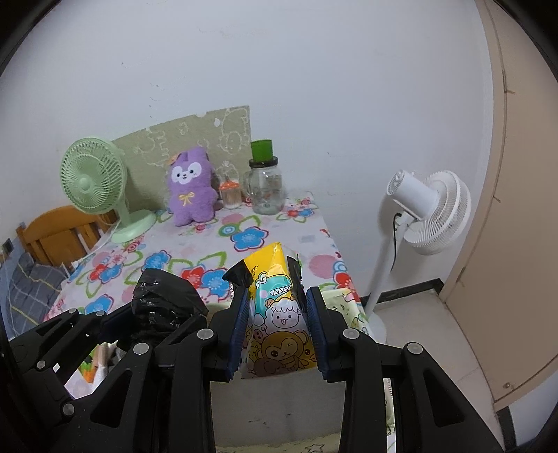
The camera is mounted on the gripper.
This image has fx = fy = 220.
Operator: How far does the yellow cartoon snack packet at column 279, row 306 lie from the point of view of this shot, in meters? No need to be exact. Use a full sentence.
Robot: From where the picture was taken, the yellow cartoon snack packet at column 279, row 306 is about 0.10 meters away.
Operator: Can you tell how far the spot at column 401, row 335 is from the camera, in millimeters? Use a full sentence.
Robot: Relative to the camera, the spot at column 401, row 335 sits at a depth of 925 millimeters.
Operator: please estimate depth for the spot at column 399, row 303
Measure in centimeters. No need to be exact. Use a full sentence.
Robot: The spot at column 399, row 303 is at a depth of 110 centimeters.
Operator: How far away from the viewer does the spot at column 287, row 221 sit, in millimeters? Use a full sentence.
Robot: The spot at column 287, row 221 is at a depth of 519 millimeters.
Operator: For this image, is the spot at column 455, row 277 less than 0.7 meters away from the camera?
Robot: no
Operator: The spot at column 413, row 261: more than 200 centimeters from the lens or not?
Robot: no
